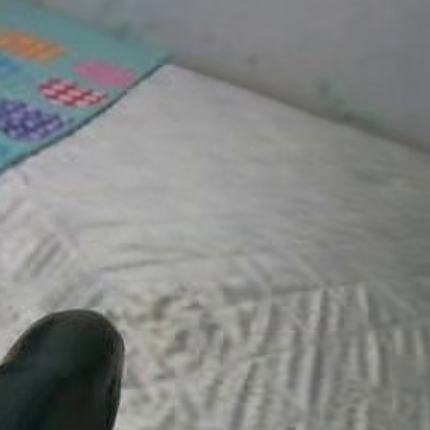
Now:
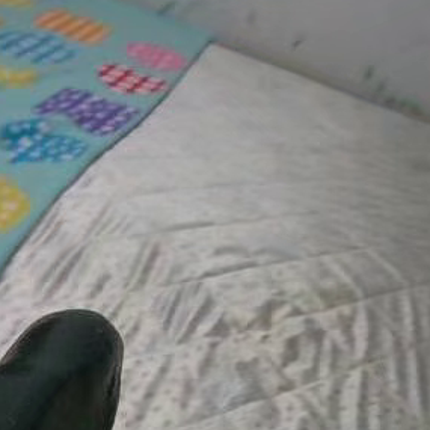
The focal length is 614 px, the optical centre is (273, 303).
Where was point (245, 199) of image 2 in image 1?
[165, 203]
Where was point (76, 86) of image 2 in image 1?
[11, 97]
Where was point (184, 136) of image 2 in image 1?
[116, 144]
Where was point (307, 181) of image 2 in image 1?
[237, 188]
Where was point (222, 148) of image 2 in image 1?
[153, 156]
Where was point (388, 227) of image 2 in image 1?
[315, 231]
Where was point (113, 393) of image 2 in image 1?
on the gripper
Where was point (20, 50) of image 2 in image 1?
out of view
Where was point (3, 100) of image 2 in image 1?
out of view
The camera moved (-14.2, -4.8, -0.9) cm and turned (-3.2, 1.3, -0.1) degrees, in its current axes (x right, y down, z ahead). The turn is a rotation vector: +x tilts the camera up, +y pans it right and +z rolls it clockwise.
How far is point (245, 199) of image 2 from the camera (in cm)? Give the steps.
In image 1: (165, 203)
Lens distortion: small
With the camera's turn undone = (165, 203) rotated by (3.2, -1.3, 0.1) degrees = (150, 167)
Shift in x = 150 - 245 = -95 px
Pixels from centre = 150 - 273 = -123 px
Depth = (focal length × move right - pixels from centre × move ahead) / shift = (614 × (-14.2) - (-123) × (-0.9)) / (-95) = (-8718.8 - 110.7) / (-95) = -8829.5 / (-95) = 92.9 cm
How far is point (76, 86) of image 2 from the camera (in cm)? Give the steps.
In image 1: (11, 97)
Lens distortion: small
With the camera's turn undone = (11, 97) rotated by (3.2, -1.3, 0.1) degrees = (-11, 55)
Shift in x = -11 - 76 = -87 px
Pixels from centre = -11 - 273 = -284 px
Depth = (focal length × move right - pixels from centre × move ahead) / shift = (614 × (-14.2) - (-284) × (-0.9)) / (-87) = (-8718.8 - 255.6) / (-87) = -8974.4 / (-87) = 103.2 cm
